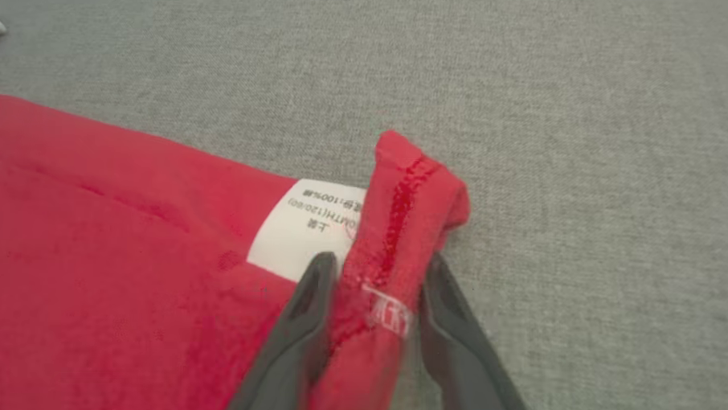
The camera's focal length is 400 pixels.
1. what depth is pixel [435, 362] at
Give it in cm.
7.4
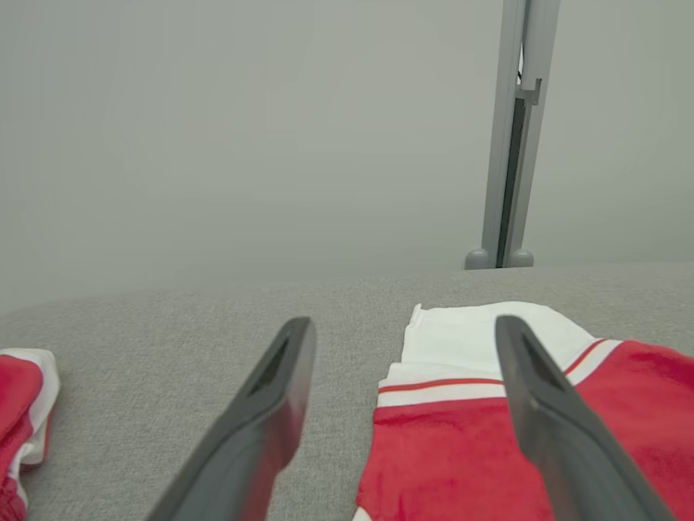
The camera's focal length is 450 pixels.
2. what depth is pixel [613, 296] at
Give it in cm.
35.4
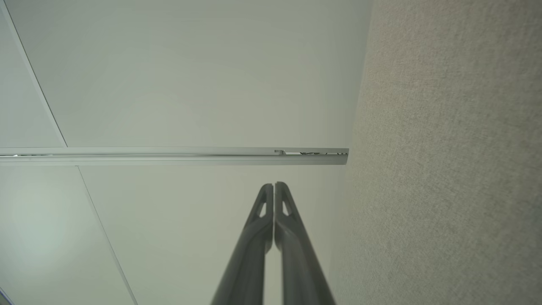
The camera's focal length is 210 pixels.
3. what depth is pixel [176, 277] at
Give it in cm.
101.0
